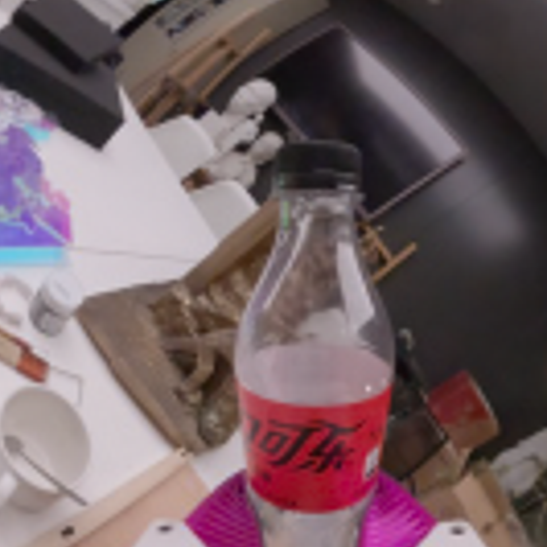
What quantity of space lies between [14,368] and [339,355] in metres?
0.37

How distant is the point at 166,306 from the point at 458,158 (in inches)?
89.73

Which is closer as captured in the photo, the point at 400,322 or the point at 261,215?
the point at 261,215

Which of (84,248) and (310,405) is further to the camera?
(84,248)

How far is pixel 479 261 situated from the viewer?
2157 mm

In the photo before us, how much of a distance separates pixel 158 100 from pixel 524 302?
3093 mm

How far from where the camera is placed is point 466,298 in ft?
7.14

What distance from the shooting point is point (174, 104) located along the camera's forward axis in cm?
258.2

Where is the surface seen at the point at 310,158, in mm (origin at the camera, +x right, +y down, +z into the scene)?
(9, -30, 88)

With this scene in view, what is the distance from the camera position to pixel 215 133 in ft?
7.69

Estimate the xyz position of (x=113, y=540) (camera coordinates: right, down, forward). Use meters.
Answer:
(-0.168, 0.246, 0.248)

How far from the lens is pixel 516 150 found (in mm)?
2079

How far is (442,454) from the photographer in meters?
1.63

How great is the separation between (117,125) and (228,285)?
53.8 centimetres

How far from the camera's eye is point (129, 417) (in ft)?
1.30

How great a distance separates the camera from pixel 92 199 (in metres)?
0.65

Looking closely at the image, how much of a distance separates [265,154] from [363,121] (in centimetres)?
71.5

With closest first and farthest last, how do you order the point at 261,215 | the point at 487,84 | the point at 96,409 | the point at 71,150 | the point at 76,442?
the point at 76,442 < the point at 96,409 < the point at 261,215 < the point at 71,150 < the point at 487,84

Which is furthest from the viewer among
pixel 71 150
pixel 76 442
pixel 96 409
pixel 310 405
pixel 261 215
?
pixel 71 150

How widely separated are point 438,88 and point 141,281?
259.0 centimetres

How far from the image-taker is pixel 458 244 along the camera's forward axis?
86.62 inches

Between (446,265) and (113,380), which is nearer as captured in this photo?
(113,380)

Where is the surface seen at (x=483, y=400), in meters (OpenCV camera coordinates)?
(1.189, 0.696, 1.699)
